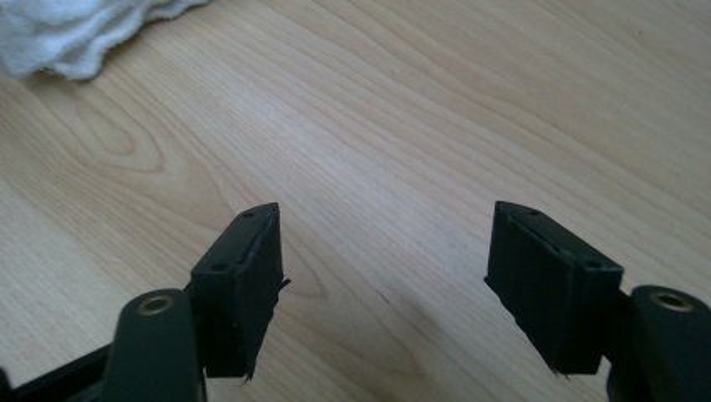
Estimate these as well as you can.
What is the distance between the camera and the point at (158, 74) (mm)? 154 mm
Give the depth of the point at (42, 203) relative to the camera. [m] 0.123 m
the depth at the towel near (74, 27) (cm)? 14.3 cm
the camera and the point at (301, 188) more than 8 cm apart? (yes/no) yes
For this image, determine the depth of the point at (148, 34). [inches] 6.4 in
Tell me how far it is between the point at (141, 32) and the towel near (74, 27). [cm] 2.6 cm
